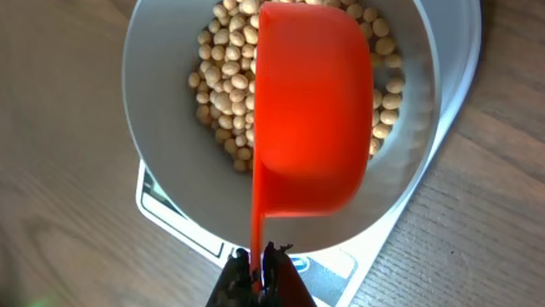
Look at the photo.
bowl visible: Yes
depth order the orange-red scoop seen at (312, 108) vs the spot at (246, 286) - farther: The orange-red scoop seen at (312, 108)
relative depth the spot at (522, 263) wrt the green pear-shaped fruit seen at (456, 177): Green pear-shaped fruit not found
